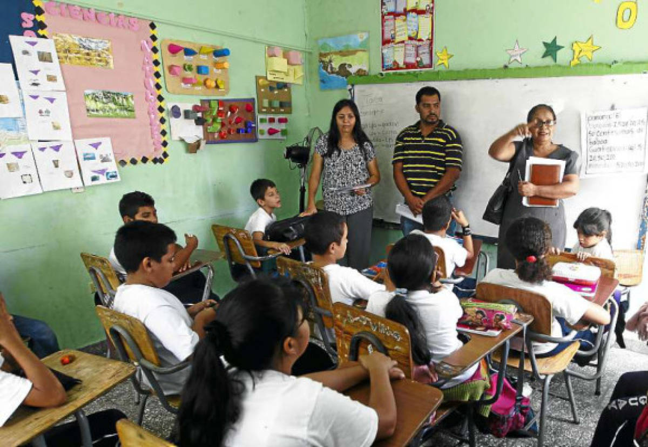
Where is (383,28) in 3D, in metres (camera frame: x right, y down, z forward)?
(0.51, -1.67, 3.89)

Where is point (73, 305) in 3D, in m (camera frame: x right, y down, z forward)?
(-1.71, 0.56, 3.10)

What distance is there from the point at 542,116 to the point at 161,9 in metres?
2.76

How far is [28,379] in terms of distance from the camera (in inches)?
48.7

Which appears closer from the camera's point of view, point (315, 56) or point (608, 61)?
point (608, 61)

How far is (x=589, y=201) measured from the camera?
3111mm

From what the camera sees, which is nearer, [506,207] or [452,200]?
[506,207]

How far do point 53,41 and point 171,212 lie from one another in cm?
139

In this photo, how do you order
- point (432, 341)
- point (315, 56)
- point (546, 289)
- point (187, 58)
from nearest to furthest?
point (432, 341) < point (546, 289) < point (187, 58) < point (315, 56)

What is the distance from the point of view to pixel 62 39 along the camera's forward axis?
283 centimetres

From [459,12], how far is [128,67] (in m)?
2.48

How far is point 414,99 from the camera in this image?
3832 millimetres

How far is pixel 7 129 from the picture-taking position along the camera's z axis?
2.64m

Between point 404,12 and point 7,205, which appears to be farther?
point 404,12

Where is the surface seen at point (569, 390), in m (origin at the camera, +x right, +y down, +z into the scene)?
(1.22, 0.83, 2.25)

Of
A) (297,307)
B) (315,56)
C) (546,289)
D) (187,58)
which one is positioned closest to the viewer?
(297,307)

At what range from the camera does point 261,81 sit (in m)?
4.11

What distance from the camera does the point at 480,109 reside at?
347 centimetres

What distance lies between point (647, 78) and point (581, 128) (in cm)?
45

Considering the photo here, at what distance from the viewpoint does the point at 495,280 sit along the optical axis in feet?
6.88

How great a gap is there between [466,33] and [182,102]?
7.40ft

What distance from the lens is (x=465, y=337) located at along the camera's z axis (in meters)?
1.73

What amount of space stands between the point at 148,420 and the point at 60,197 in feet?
5.03
